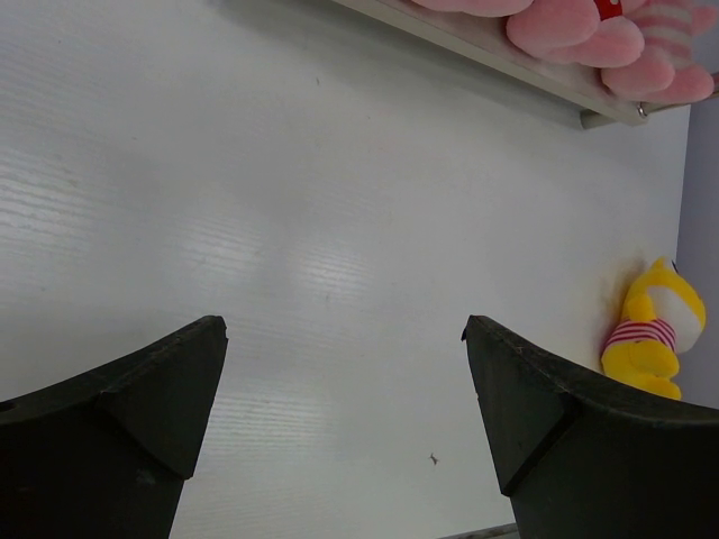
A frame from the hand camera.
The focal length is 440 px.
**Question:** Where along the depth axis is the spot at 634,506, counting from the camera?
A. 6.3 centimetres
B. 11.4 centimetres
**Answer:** A.

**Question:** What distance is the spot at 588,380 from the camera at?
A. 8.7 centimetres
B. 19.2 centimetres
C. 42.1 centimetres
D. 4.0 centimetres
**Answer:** A.

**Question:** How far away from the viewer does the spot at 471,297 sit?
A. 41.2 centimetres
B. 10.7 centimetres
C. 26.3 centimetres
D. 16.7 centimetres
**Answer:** A.

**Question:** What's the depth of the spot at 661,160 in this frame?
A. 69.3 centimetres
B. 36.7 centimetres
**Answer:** A.

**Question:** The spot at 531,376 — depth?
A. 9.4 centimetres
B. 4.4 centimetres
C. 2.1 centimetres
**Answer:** A.

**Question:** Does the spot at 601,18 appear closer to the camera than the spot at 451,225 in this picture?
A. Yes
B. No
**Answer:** A.

